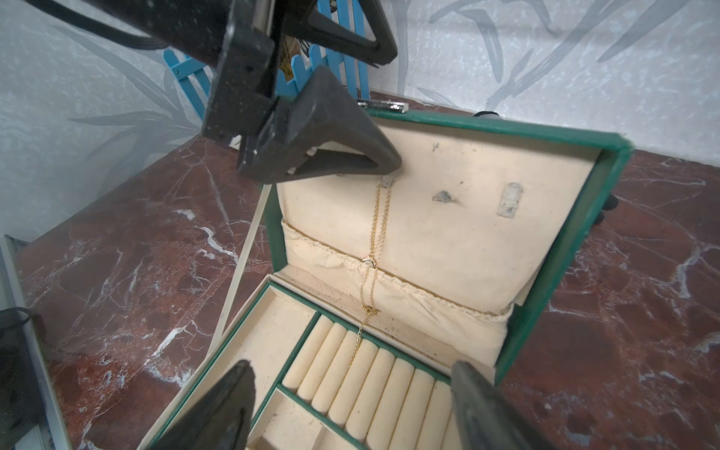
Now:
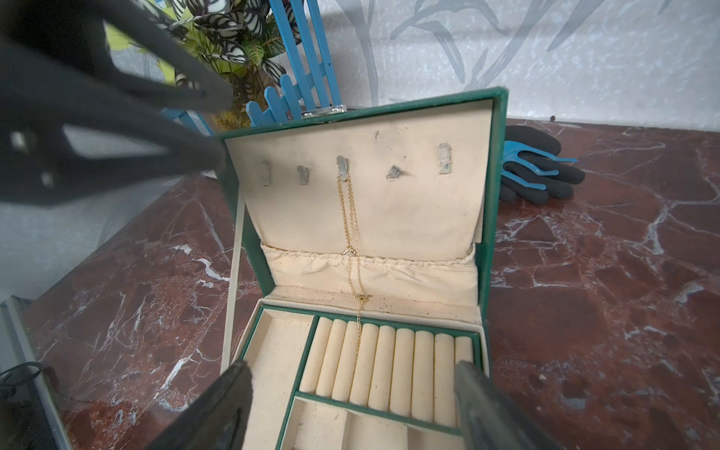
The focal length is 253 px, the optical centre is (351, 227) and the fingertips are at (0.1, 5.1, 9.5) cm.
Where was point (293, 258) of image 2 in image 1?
[309, 245]
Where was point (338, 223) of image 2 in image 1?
[365, 227]
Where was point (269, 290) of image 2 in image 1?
[280, 267]
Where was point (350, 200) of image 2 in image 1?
[385, 209]
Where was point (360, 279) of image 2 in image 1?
[373, 293]
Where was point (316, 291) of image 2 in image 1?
[325, 284]
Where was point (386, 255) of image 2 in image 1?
[407, 278]
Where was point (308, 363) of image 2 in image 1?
[298, 358]
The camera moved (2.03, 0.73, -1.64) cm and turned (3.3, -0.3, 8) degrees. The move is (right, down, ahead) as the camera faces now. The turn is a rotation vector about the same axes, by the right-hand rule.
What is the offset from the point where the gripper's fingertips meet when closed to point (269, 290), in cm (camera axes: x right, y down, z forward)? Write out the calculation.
In image 1: (280, 267)
Lens distortion: small, but non-square pixels can throw off triangulation
Estimated depth ≈ 29.6 cm
Right of the camera ≈ -9.6 cm
Down from the camera ≈ 6.9 cm
Offset = (right, down, depth) − fingertips = (-9.6, 6.9, 29.6) − (0.1, 5.1, 9.5) = (-9.7, 1.8, 20.1) cm
If I closed now, would that point be between the fingertips? no
